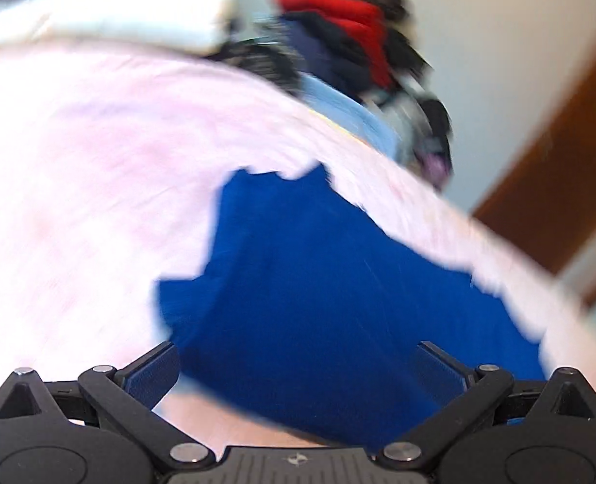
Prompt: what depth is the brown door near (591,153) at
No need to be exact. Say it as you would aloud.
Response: one hundred seventy-eight centimetres

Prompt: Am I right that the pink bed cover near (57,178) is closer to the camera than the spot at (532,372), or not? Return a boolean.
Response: true

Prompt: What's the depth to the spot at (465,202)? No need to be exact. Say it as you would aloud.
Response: two hundred thirty-one centimetres

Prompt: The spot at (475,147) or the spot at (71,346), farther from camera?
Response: the spot at (475,147)

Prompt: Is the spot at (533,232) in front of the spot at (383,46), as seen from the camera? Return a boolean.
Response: false

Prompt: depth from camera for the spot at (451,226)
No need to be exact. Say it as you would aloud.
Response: sixty centimetres

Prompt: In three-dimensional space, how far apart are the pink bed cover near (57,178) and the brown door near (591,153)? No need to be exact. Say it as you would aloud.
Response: two hundred sixty-nine centimetres

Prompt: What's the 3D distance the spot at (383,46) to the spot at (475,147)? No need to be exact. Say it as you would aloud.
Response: ninety-seven centimetres

